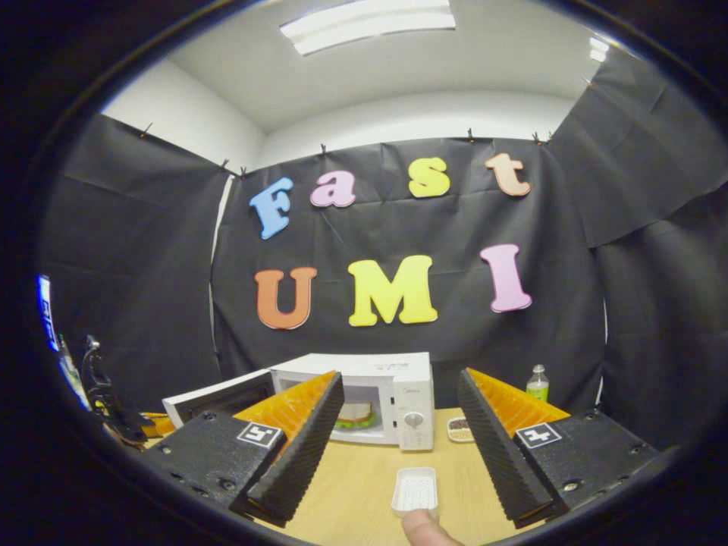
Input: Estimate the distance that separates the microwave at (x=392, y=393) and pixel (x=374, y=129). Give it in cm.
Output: ~188.1 cm
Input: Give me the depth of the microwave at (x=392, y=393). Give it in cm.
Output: Maybe 49.0 cm.
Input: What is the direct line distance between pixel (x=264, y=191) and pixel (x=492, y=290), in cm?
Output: Straight line: 116.8 cm.
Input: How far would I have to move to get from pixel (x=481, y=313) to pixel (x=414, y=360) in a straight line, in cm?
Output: Close to 35.6 cm.
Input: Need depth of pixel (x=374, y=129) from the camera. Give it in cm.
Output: Depth: 154.6 cm.
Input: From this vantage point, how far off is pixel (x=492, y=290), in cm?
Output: Looks like 81.8 cm.
